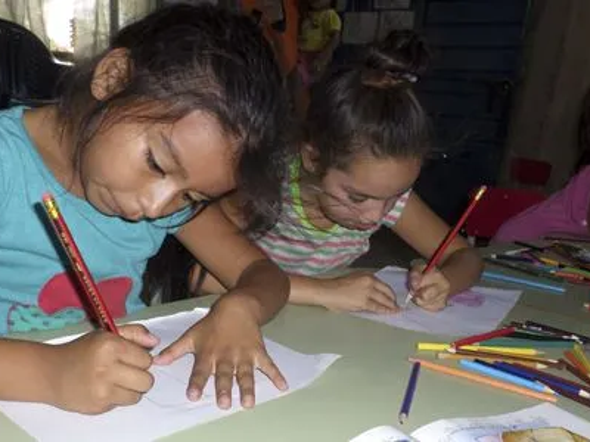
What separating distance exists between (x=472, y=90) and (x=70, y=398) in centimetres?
365

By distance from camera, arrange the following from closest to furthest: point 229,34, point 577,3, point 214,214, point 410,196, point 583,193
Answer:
1. point 229,34
2. point 214,214
3. point 410,196
4. point 583,193
5. point 577,3

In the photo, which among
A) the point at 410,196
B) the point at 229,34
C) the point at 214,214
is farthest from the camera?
the point at 410,196

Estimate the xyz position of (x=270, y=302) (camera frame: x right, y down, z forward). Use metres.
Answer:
(-0.03, 0.10, 0.82)

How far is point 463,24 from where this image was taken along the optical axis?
12.5 feet

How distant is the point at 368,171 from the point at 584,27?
10.3ft

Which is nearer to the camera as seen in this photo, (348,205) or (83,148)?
(83,148)

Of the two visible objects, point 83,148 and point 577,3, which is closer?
point 83,148

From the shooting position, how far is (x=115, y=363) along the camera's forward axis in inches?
21.4

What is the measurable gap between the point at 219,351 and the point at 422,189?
3.48m

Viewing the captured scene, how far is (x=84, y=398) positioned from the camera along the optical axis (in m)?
0.53

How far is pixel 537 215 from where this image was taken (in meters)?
2.01

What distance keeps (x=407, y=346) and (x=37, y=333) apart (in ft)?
1.38

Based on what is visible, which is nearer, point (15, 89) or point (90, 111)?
point (90, 111)

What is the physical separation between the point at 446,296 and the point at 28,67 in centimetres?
176

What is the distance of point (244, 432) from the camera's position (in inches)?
21.1

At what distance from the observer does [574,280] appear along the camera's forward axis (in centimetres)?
120

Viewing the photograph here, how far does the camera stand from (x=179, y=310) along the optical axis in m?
0.82

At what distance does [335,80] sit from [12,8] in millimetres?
2614

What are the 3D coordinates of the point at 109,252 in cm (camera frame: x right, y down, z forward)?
(-26, 4, 91)

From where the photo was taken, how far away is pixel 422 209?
1.33 meters

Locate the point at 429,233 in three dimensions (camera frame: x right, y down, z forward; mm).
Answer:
(278, 26, 1327)

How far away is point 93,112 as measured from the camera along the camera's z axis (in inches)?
28.2
